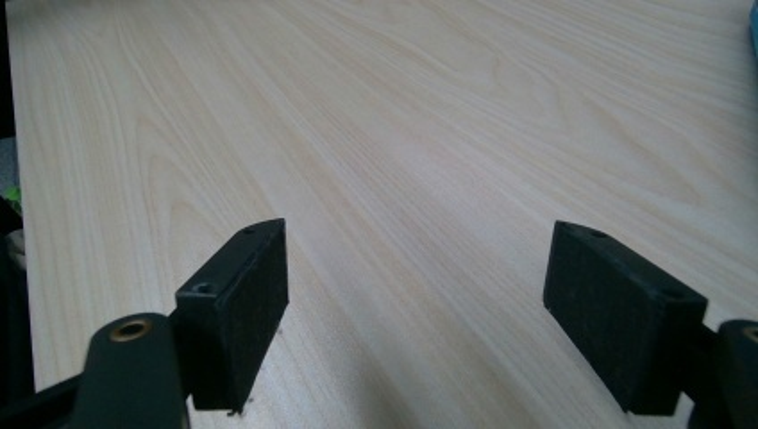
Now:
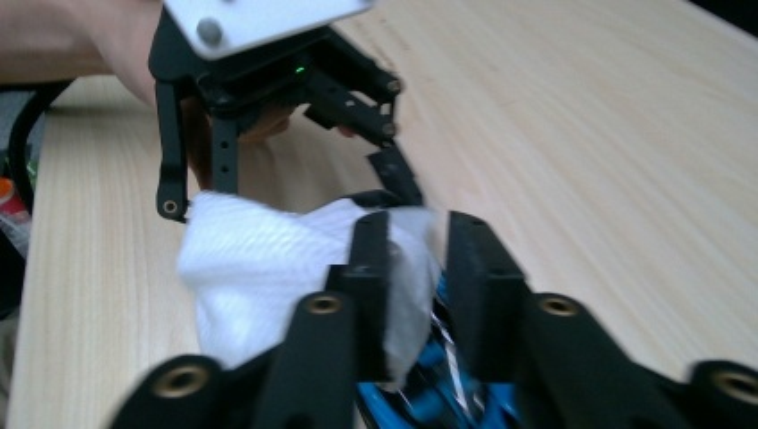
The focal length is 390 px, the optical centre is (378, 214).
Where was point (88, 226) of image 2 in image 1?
[58, 82]
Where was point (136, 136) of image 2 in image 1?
[89, 28]
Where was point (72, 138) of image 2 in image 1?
[34, 42]
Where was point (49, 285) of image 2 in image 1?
[33, 117]
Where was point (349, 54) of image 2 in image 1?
out of view
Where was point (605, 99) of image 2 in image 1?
out of view
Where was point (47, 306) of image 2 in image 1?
[34, 127]
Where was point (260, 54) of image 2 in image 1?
out of view
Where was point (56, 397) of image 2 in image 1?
[53, 167]
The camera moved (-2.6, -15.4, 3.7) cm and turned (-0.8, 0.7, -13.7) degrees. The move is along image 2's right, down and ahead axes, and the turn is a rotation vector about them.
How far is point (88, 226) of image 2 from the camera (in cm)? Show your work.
Match in image 1: (58, 82)
Lens distortion: small
Without the rotation = (58, 82) rotated by (0.8, -0.7, 13.7) degrees = (90, 1)
Parallax in y = 1 - 226 = -225 px
Pixels from centre = 1 - 214 = -213 px
Depth = (focal length * move down - pixels from centre * move ahead) / parallax = (390 * (-15.4) - (-213) * 3.7) / (-225) = (-6006 - (-788.1)) / (-225) = -5217.9 / (-225) = 23.2 cm
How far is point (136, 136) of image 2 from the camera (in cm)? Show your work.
Match in image 1: (89, 28)
Lens distortion: small
Without the rotation = (89, 28) rotated by (0.8, -0.7, 13.7) degrees = (133, -45)
Parallax in y = -45 - 136 = -181 px
Pixels from centre = -45 - 214 = -259 px
Depth = (focal length * move down - pixels from centre * move ahead) / parallax = (390 * (-15.4) - (-259) * 3.7) / (-181) = (-6006 - (-958.3)) / (-181) = -5047.7 / (-181) = 27.9 cm
